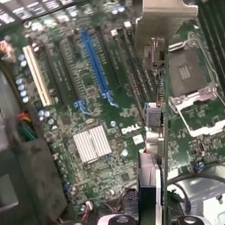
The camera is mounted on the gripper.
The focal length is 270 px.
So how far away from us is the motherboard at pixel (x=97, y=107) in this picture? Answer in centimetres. about 38.8 cm
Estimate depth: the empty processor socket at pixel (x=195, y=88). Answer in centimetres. about 37.6 cm
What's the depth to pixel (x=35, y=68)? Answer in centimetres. about 38.1 cm
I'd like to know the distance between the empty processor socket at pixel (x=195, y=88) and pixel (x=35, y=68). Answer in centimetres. about 22.6 cm
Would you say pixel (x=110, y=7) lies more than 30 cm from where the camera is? yes
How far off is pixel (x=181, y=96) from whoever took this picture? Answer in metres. about 0.377 m
